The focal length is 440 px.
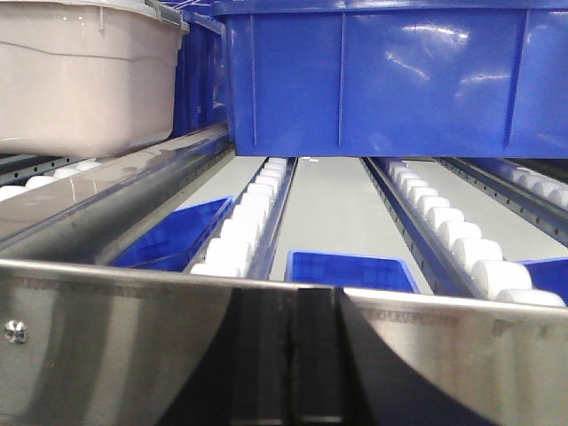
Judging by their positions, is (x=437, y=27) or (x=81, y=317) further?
(x=437, y=27)

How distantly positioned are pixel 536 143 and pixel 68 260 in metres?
0.494

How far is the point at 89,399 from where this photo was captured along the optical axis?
0.145 metres

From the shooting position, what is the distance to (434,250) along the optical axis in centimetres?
29.9

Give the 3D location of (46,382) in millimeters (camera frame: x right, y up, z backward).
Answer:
(-77, -61, -146)

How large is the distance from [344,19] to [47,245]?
38.7 cm

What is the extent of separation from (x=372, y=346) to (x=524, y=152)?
0.498 m

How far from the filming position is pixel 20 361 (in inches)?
5.78

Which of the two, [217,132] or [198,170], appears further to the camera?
[217,132]

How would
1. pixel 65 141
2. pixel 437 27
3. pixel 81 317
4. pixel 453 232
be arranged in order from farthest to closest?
1. pixel 437 27
2. pixel 65 141
3. pixel 453 232
4. pixel 81 317

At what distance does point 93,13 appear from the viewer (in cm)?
37.4

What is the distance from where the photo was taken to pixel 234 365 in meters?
0.078

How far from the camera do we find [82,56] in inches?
15.25

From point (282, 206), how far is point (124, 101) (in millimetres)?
186

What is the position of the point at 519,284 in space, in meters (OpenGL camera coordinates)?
(0.119, -0.044, -0.223)

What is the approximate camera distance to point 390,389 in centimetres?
7.0

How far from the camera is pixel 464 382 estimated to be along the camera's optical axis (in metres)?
0.144

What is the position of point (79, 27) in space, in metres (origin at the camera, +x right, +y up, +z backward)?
(-0.172, 0.143, -0.377)

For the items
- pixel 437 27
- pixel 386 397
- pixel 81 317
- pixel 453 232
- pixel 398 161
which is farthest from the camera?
pixel 398 161

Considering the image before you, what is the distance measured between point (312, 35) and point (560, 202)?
30.1 centimetres

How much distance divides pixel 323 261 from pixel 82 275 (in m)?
1.062

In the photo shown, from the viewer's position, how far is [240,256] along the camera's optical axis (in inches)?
9.30

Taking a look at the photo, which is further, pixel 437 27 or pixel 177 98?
pixel 177 98
